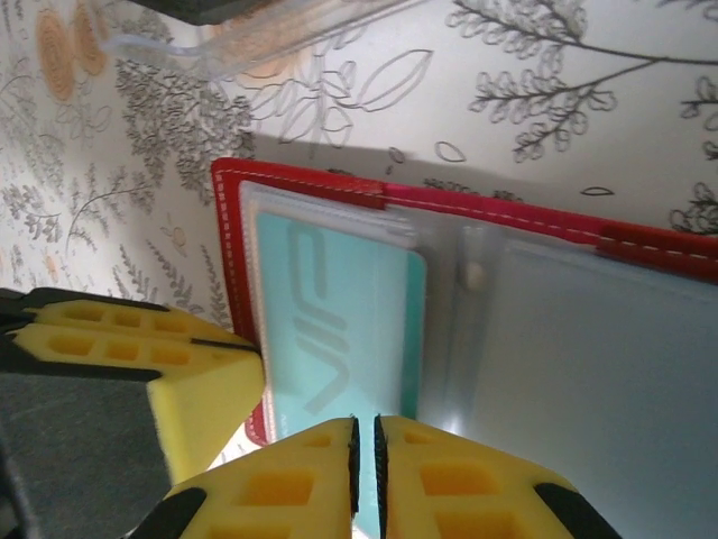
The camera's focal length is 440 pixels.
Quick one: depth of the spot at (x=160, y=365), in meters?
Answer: Depth: 0.112 m.
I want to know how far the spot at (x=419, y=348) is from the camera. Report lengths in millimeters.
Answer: About 94 mm.
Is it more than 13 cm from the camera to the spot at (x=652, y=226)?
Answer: no
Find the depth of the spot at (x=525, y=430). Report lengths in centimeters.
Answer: About 9.0 cm from the camera.
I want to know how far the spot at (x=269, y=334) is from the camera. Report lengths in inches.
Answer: Roughly 5.0 in from the viewpoint.
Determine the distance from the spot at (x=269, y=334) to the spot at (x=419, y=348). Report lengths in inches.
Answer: Around 2.0 in, point to point.
